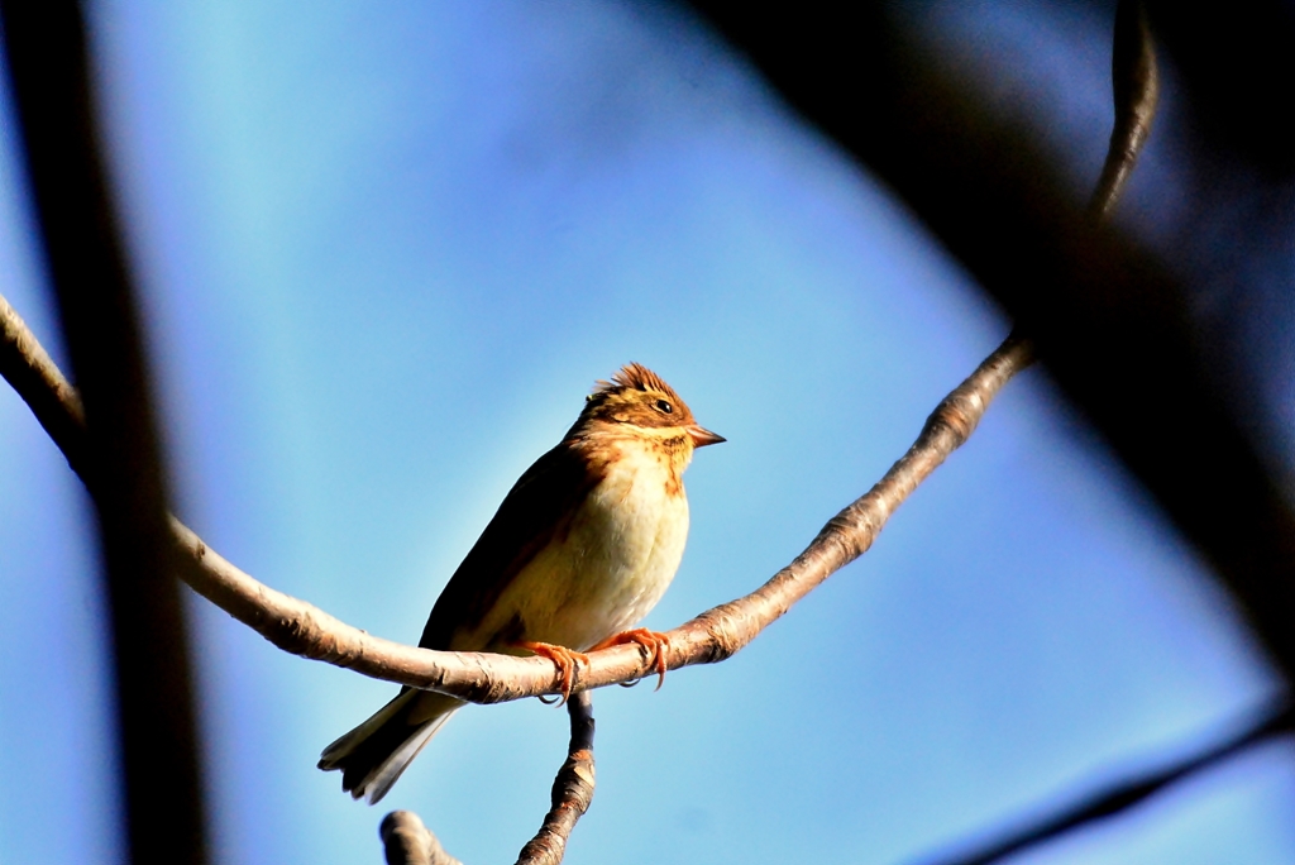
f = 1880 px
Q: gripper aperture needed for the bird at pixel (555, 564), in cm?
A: 6 cm.
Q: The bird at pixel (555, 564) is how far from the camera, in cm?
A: 48 cm.
